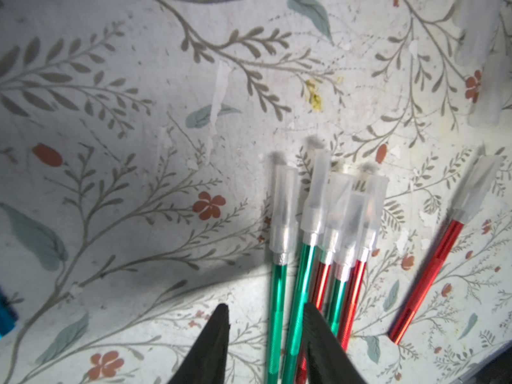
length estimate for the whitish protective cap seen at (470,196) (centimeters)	5
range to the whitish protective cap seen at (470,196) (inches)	6
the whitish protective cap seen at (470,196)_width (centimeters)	2
